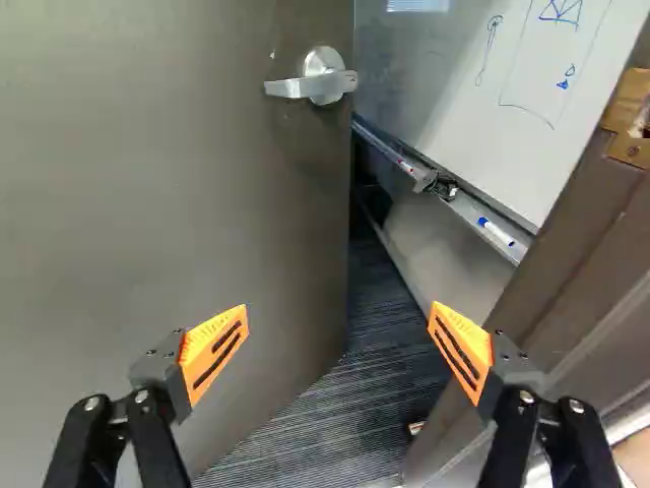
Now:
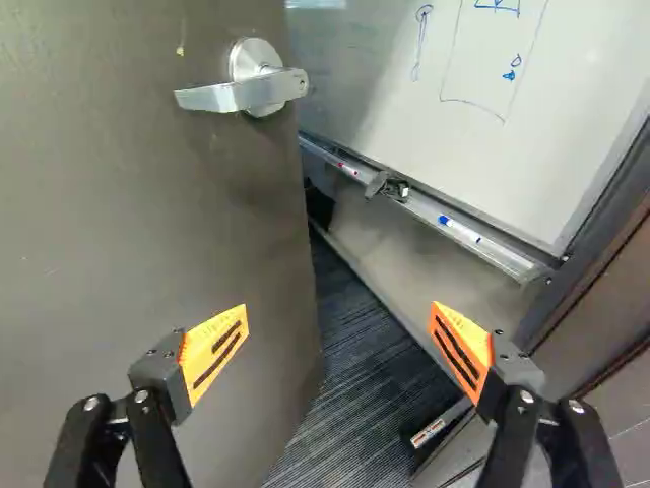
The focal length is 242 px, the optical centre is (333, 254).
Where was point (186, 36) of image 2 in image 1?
[277, 43]
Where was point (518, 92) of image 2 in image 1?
[570, 100]
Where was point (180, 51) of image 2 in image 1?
[272, 55]
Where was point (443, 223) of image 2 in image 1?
[481, 224]
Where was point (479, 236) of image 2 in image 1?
[513, 240]
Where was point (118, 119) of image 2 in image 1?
[229, 96]
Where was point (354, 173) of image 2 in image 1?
[410, 170]
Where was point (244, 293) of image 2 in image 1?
[287, 240]
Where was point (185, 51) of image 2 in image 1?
[275, 55]
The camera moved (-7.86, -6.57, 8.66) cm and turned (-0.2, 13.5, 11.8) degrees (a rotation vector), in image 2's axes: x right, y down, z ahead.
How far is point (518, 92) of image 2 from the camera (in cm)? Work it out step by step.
Same point in image 1: (570, 100)
Lens distortion: too large to triangulate
Depth by eye ≈ 44.0 cm
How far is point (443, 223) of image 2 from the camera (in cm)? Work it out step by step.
Same point in image 1: (481, 224)
Lens distortion: small
With the camera's turn undone = (481, 224) rotated by (0.2, -13.5, -11.8) degrees = (404, 205)
Disparity in x = 404 − 443 = -39 px
Pixels from centre = 404 − 333 = 71 px
Depth = (focal length × move right − pixels from centre × move ahead) / disparity = (242 × (-7.86) − 71 × 8.66) / (-39) = (-1902.12 − 614.86) / (-39) = -2516.98 / (-39) = 64.5 cm
